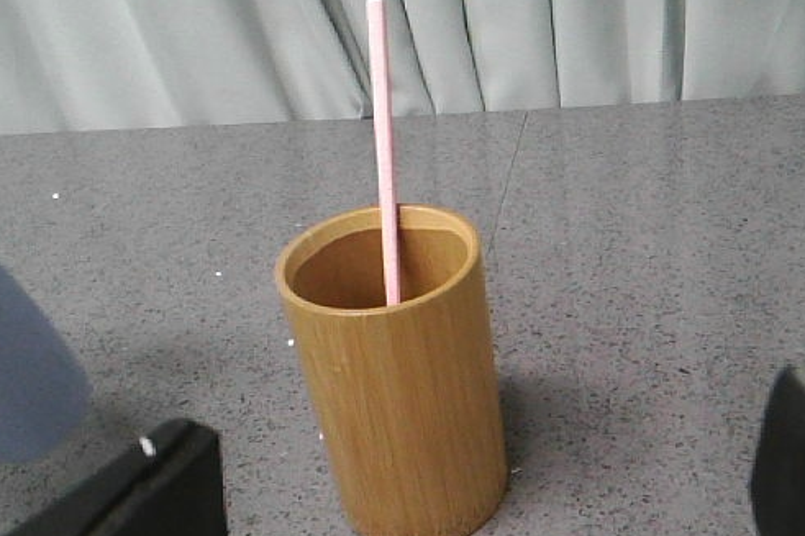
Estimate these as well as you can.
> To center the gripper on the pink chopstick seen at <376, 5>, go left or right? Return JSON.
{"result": "left"}
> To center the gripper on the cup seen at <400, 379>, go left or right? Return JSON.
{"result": "left"}
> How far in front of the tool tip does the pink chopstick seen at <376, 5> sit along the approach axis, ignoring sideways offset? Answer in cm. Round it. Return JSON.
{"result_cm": 25}
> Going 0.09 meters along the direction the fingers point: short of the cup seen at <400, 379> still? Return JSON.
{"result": true}
